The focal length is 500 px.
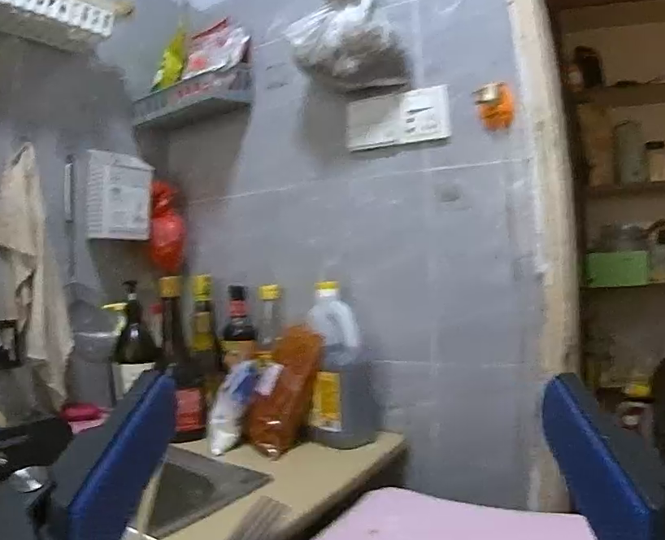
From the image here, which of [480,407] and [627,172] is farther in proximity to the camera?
[627,172]

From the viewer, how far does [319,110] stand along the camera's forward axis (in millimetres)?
842

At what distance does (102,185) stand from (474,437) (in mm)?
763

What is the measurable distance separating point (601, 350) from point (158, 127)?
5.653 feet

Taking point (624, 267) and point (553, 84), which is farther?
point (624, 267)

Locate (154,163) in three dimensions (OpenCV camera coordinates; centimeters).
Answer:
(-38.4, -22.2, 100.7)

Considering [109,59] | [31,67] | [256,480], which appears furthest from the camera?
[109,59]

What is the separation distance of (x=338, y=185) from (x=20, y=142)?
1.882 ft

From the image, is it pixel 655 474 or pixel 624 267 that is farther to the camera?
pixel 624 267

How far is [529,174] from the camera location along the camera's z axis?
0.67 meters

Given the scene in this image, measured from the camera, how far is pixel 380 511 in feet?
1.65

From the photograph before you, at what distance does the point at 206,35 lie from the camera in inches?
35.72

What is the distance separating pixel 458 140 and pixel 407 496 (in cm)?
50.5

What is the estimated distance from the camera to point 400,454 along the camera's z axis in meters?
0.78

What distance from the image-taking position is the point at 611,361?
1.72 metres

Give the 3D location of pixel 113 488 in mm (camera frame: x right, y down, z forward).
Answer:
(-42, 42, 82)

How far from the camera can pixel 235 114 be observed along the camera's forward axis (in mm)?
948

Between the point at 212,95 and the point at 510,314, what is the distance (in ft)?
2.03

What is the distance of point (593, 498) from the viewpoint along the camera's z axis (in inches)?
3.32

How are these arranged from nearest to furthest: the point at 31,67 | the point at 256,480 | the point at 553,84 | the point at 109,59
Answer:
1. the point at 256,480
2. the point at 553,84
3. the point at 31,67
4. the point at 109,59

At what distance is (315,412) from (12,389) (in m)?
0.53

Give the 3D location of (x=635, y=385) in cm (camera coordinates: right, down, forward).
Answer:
(112.8, 45.0, 159.8)

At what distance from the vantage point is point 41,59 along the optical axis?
29.79 inches
